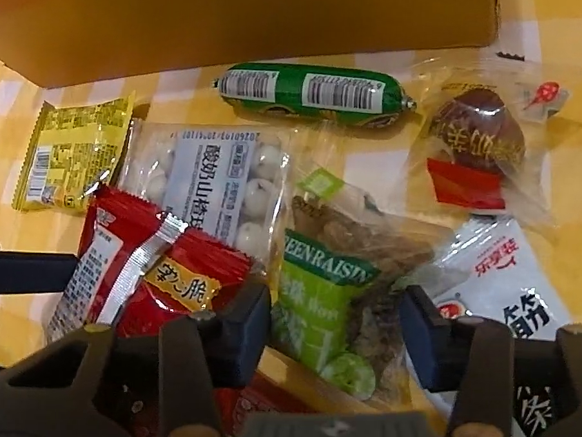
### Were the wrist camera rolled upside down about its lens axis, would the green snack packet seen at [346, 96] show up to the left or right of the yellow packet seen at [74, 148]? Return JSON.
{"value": "left"}

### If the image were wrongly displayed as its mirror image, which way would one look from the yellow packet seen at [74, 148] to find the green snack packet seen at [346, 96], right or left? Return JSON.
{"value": "left"}

